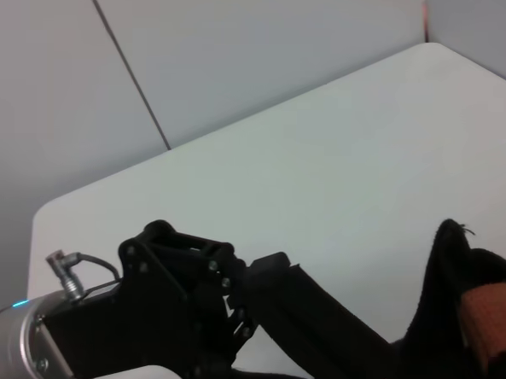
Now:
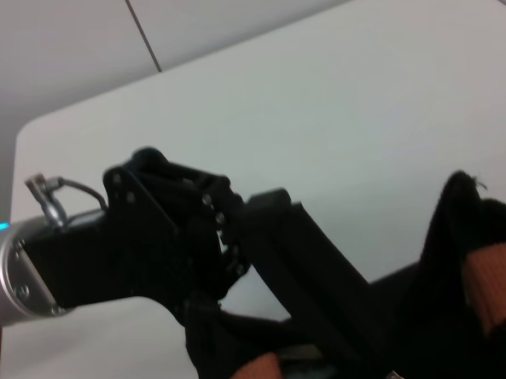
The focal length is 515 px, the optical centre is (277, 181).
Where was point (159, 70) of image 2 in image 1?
[169, 148]
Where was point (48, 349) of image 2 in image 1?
out of view
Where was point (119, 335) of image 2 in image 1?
out of view
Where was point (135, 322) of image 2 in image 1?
out of view
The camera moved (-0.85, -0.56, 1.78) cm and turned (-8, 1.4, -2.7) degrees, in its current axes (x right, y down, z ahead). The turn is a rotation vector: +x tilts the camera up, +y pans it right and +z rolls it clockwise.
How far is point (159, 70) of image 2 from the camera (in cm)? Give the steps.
Match in image 1: (169, 148)
Lens distortion: small
With the camera's turn undone = (169, 148) rotated by (8, -1.4, 2.7) degrees = (157, 69)
Shift in x = 157 - 159 = -2 px, too small to triangulate
Depth by eye ≈ 56.5 cm
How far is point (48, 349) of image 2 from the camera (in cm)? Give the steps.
Match in image 1: out of view, so can't triangulate
Depth by eye ≈ 34.4 cm
